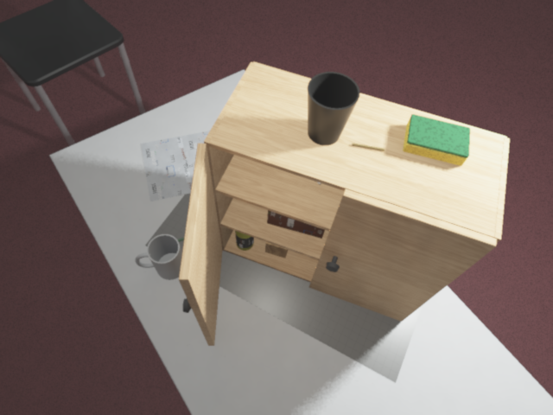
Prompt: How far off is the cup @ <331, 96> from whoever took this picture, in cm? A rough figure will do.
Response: 66 cm

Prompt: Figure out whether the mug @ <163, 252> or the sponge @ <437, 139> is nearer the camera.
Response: The sponge

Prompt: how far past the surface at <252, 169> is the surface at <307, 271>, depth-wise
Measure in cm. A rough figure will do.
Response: 20 cm

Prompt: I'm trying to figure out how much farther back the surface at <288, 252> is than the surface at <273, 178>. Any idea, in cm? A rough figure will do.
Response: 23 cm

